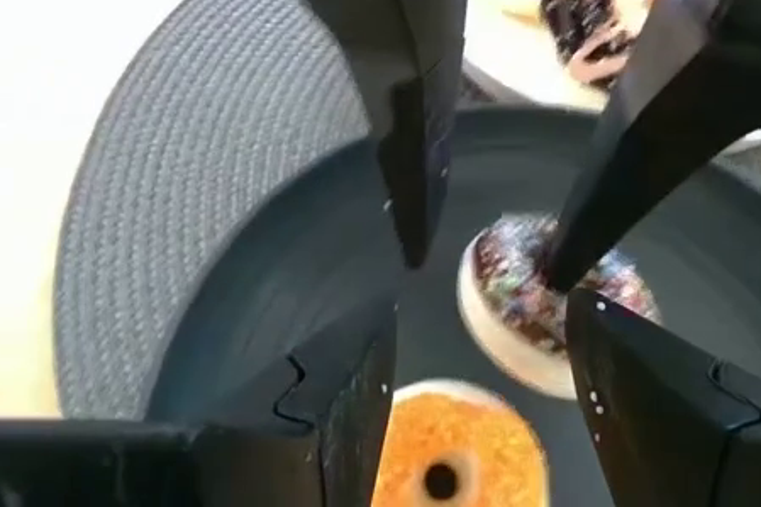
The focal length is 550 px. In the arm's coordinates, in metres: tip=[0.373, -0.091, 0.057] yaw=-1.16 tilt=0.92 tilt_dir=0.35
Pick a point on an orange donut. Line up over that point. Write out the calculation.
Orange donut: pixel (446, 443)
Spot straight below the gripper: (469, 321)
Error right in the picture ≈ -0.002 m
Error up in the picture ≈ -0.021 m
Picture right, in the arm's axes = (cos(yaw), sin(yaw)) = (cos(-1.16), sin(-1.16)) = (0.399, -0.917)
Picture up, in the arm's axes = (-sin(yaw), cos(yaw)) = (0.917, 0.399)
Move = error right × picture right + error up × picture up = -0.002 × (0.399, -0.917) + (-0.021) × (0.917, 0.399) = (-0.020, -0.007) m
Target = tip + move = (0.373, -0.091) + (-0.020, -0.007) = (0.353, -0.098) m
Length of the move = √((-0.020)² + (-0.007)²) = 0.021 m
Already lined up (within 0.02 m)? 0.021 ≥ 0.02, so no
